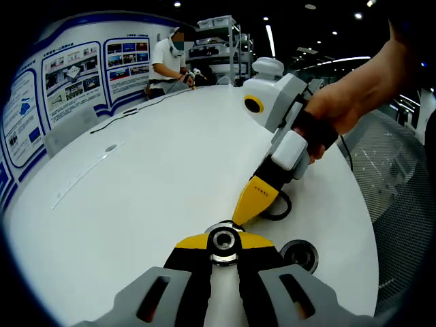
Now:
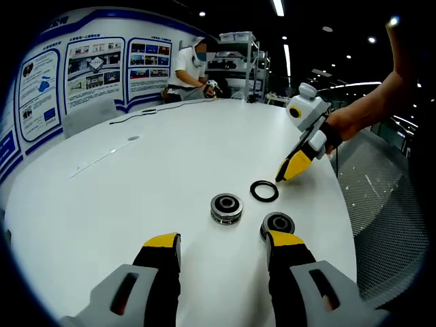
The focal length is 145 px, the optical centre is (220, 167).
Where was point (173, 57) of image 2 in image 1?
[152, 52]
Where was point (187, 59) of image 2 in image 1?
[165, 51]
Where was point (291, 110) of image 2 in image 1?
moved
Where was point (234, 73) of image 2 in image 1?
[217, 59]
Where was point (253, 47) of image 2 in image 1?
[234, 30]
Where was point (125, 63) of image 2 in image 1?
[103, 66]
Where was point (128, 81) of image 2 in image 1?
[108, 83]
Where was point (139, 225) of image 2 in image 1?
[125, 273]
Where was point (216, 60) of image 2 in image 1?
[197, 48]
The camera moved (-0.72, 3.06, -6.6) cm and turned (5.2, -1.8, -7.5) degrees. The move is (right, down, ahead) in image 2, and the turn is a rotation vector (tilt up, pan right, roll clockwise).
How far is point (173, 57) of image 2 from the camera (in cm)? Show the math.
Same point in image 1: (152, 52)
Lens distortion: too large to triangulate
Depth ~ 207.9 cm
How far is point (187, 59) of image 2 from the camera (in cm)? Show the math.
Same point in image 1: (165, 51)
Lens distortion: too large to triangulate
Depth ~ 115.2 cm
